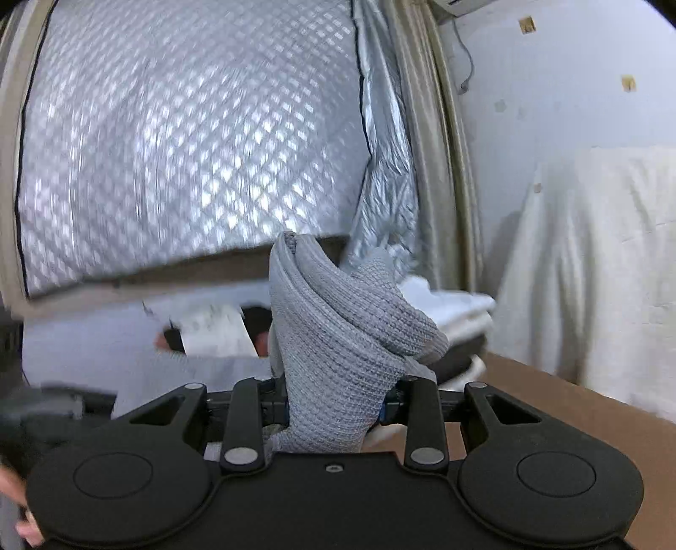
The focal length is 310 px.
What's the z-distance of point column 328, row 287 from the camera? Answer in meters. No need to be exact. I'd estimate 0.10 m.
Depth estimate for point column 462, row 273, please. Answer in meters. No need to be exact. I'd say 1.36 m.
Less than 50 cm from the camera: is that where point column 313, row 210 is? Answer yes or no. no
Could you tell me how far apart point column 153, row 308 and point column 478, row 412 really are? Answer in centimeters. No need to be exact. Somewhere around 116 cm.
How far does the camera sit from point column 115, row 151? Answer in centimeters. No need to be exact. Close to 81 cm.
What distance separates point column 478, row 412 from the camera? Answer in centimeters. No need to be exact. 7 cm, roughly.
